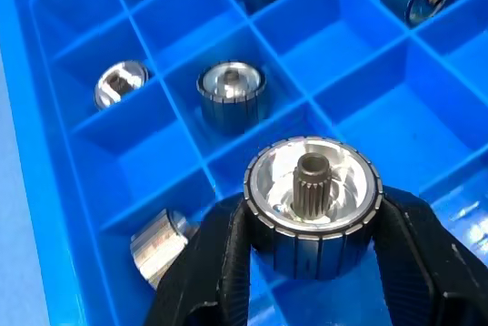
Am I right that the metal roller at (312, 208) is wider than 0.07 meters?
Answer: No
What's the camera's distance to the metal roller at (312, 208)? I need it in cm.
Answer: Around 9.2 centimeters.
